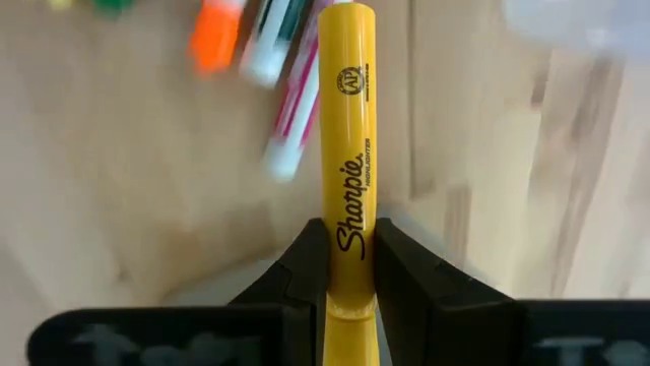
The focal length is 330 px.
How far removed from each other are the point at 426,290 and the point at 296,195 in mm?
133

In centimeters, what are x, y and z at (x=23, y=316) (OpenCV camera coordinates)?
(-17.2, 7.9, 18.8)

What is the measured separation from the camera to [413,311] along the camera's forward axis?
6.9 cm

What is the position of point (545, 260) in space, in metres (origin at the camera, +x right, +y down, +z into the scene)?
(0.178, 0.065, 0.262)

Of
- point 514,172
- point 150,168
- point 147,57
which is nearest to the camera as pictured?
point 147,57

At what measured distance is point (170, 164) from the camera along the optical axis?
0.169 m

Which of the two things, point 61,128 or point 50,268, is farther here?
point 50,268

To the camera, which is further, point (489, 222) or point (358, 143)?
point (489, 222)

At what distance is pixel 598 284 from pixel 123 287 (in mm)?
377

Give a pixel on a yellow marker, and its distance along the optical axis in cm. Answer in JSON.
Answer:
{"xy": [346, 153], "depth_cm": 9.3}

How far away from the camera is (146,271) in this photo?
0.630ft

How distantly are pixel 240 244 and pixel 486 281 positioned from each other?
0.193 meters

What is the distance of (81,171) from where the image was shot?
0.161 m

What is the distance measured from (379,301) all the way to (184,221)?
0.130 m

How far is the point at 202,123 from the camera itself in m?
0.164

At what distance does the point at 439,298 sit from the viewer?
0.198ft

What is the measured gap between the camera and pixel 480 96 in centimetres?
18.8

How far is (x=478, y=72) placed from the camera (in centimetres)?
18.2
